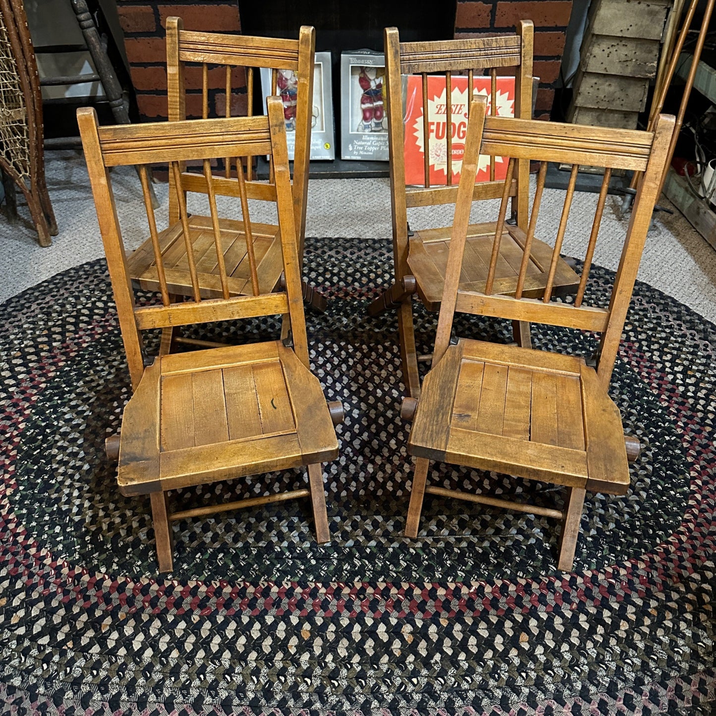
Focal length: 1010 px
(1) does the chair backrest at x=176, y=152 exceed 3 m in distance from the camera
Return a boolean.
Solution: false
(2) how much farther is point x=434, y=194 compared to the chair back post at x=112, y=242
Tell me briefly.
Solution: 0.35 m, approximately.
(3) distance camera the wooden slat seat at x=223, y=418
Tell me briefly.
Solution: Around 1.44 m.
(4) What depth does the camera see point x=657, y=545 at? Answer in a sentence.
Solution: I'd say 1.60 m.
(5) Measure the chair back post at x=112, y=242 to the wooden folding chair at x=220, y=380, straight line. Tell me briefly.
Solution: Roughly 0.26 m.
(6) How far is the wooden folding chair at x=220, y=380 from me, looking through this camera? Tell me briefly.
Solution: 1.51 m or so.
